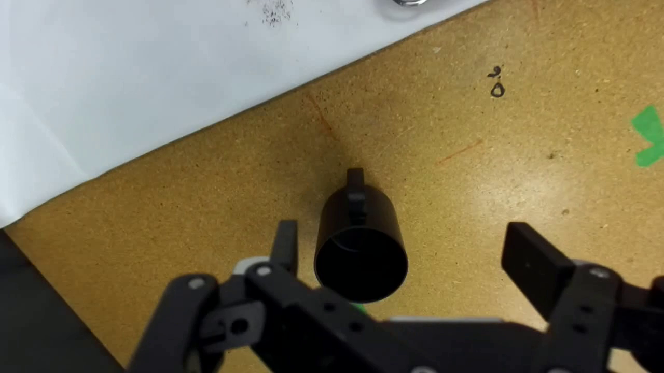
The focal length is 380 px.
How wide is the black mug @ (360,260), so I know how far to open the claw? A rough figure will do. -> About 3 in.
In the real world, how long is the black mug @ (360,260)? A rough figure will do. -> It's about 5 in long.
From this vantage point, how far off is the black mug @ (360,260)? A rough figure will do. -> I'd estimate 15 in.
